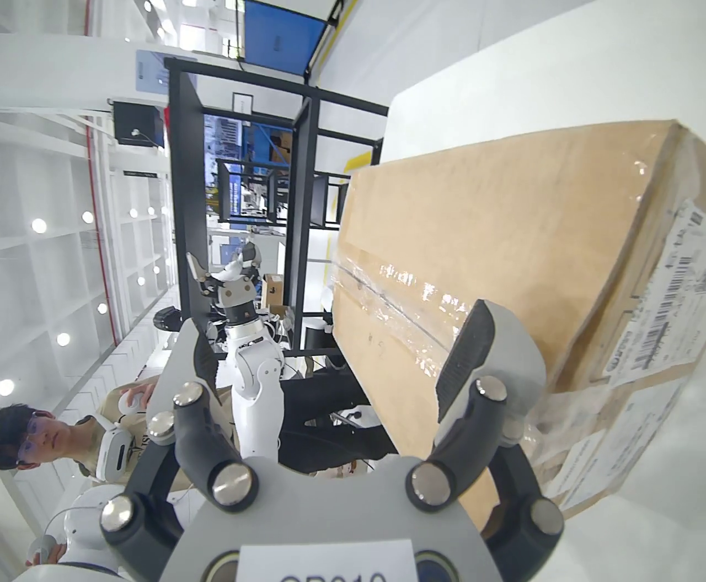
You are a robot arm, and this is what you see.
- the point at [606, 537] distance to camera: 20.1 cm
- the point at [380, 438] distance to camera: 106.7 cm
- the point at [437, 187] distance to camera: 18.7 cm
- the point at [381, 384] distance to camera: 26.7 cm
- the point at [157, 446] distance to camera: 7.2 cm
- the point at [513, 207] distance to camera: 13.4 cm
